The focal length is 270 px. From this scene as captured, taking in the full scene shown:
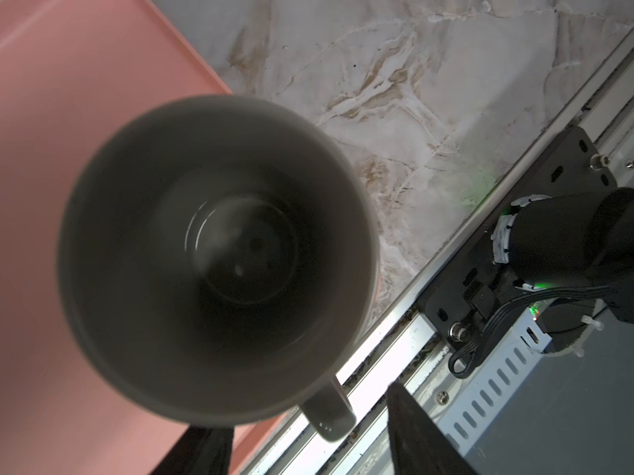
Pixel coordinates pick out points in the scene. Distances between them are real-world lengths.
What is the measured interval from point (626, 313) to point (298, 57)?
24.2 cm

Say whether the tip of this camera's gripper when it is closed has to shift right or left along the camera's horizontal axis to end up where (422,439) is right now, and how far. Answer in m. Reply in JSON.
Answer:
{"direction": "right", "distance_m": 0.030}

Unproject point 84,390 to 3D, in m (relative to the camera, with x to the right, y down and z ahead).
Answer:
(-0.144, 0.088, 0.156)

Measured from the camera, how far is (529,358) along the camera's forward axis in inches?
8.96

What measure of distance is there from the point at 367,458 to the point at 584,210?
214 mm

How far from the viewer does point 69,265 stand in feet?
0.196

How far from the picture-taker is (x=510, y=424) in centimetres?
22.2

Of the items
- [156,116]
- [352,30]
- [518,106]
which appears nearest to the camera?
[156,116]

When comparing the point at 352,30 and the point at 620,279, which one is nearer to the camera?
the point at 620,279

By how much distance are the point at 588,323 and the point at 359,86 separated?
0.276 metres

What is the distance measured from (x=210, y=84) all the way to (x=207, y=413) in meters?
0.175

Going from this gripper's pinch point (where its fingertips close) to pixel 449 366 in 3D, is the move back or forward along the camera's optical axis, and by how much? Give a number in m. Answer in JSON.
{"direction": "forward", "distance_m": 0.100}

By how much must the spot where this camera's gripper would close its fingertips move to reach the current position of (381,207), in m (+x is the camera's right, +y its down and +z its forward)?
(0.052, -0.075, 0.111)

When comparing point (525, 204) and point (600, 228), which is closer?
point (600, 228)

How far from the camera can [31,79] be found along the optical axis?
0.508ft

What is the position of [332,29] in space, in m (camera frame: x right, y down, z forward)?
(0.011, -0.138, 0.197)

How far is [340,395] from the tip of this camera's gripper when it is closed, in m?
0.013

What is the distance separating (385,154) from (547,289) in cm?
15.1

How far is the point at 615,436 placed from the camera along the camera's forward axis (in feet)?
0.807

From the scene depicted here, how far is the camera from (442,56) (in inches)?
8.48

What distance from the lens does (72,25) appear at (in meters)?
0.160

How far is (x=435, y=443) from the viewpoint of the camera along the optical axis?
0.065 m

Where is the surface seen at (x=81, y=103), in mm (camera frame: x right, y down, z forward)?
(-142, -75, 160)

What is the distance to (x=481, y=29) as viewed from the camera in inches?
8.79

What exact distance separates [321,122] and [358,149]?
0.032 m

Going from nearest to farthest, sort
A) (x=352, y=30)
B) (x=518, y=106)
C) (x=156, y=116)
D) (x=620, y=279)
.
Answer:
(x=156, y=116) < (x=620, y=279) < (x=352, y=30) < (x=518, y=106)

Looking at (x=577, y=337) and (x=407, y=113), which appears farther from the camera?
(x=577, y=337)
